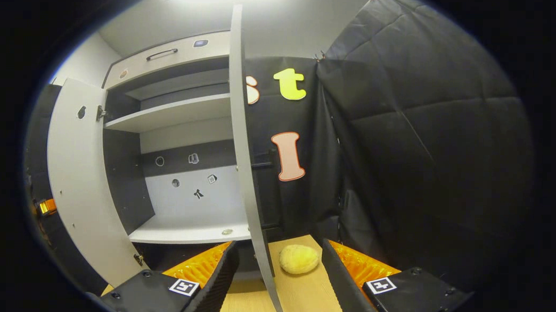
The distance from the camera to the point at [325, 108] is 1.000 metres.
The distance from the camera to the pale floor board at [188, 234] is 0.436 metres.
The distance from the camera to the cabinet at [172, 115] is 0.416 metres.
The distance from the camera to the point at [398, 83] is 0.420 metres.
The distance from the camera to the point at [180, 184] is 0.598 metres.
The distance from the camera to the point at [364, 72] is 0.581 metres.
